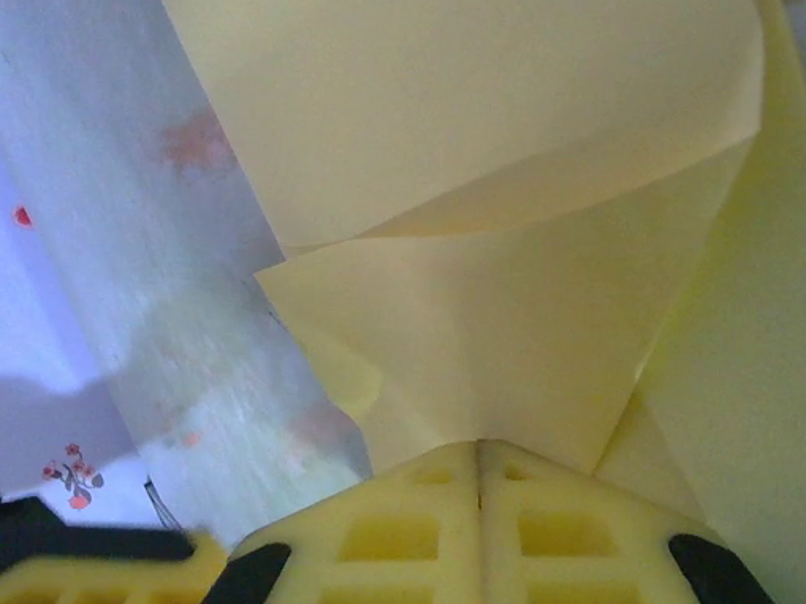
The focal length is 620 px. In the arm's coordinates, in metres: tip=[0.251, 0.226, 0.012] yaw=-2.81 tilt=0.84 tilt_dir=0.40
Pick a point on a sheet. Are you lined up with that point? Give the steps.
Sheet: at (480, 57)
Spot straight below the gripper: (492, 463)
Offset right in the picture ≈ 0.001 m
Offset up in the picture ≈ 0.061 m
Picture right, in the arm's axes = (cos(yaw), sin(yaw)) = (cos(-2.81), sin(-2.81)) = (-0.946, -0.326)
Picture up, in the arm's axes = (-sin(yaw), cos(yaw)) = (0.326, -0.946)
Move = offset right × picture right + offset up × picture up = 0.001 × (-0.946, -0.326) + 0.061 × (0.326, -0.946) = (0.019, -0.058) m
New position = tip + move = (0.251, 0.226) + (0.019, -0.058) = (0.270, 0.168) m
Distance to move = √(0.019² + (-0.058)²) = 0.061 m
Lined up (within 0.02 m)? 0.061 ≥ 0.02, so no
